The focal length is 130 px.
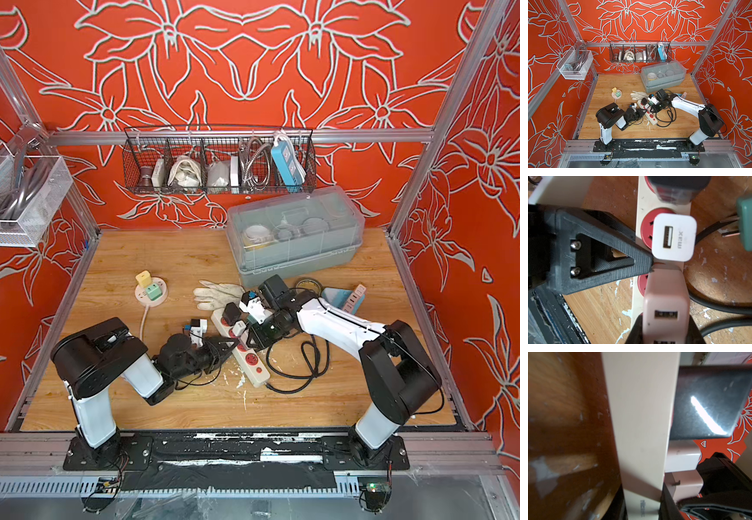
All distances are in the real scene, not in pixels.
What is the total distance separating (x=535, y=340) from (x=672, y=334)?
40.1cm

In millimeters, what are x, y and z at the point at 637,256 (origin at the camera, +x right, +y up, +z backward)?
(-1, 4, -113)

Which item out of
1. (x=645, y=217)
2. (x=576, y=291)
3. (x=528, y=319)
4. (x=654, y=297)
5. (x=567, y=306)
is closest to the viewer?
(x=654, y=297)

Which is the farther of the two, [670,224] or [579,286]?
[579,286]

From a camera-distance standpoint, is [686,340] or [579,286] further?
[579,286]

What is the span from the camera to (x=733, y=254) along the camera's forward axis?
0.382 feet

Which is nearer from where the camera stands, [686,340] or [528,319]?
[686,340]

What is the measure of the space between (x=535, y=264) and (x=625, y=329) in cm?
14.4

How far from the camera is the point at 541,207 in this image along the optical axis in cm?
11.7

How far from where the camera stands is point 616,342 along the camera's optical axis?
0.739 feet

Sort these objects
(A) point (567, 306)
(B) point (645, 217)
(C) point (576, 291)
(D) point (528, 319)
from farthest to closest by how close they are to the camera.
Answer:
(D) point (528, 319) > (A) point (567, 306) > (C) point (576, 291) > (B) point (645, 217)

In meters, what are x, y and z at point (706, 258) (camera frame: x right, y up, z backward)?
(0.073, 0.002, -0.132)

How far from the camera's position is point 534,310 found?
35.5cm

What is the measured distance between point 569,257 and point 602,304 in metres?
0.130

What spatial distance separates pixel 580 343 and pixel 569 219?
0.248 m

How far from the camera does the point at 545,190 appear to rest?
123 millimetres

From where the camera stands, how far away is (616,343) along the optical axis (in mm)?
226

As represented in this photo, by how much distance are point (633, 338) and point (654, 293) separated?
0.084 ft

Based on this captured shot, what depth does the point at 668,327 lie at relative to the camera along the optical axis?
0.074 m

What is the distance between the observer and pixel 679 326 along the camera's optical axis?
0.238ft

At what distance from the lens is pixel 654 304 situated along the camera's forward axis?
72 millimetres

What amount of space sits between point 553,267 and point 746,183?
0.187m

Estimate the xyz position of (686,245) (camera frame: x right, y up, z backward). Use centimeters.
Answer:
(3.0, 0.9, -7.8)
